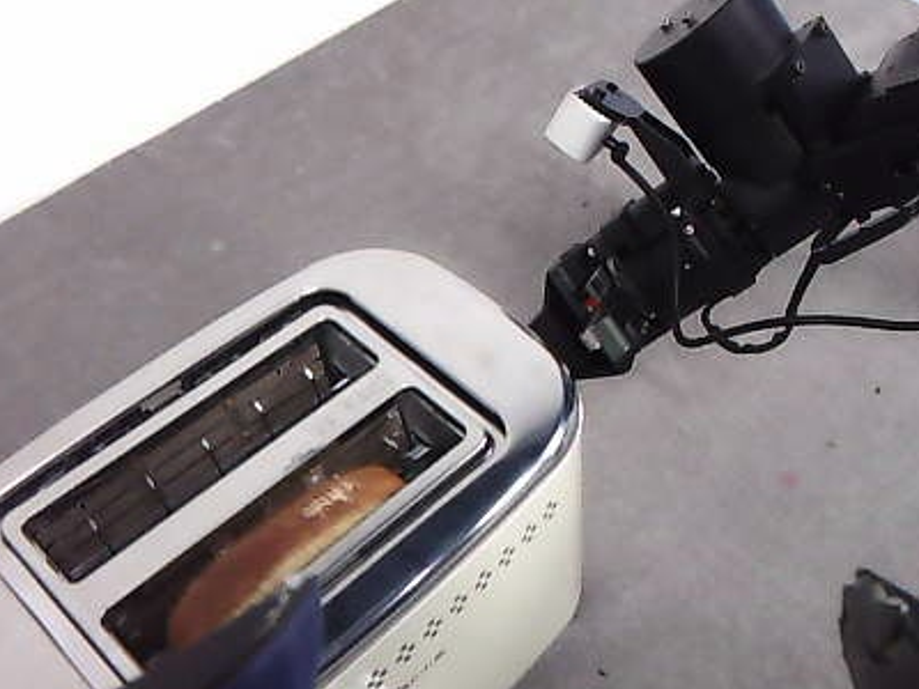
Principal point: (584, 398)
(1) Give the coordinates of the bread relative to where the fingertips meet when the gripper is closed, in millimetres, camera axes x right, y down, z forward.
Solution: (-97, 15, 255)
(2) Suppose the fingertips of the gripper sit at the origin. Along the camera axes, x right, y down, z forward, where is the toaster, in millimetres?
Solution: (-191, 41, 231)
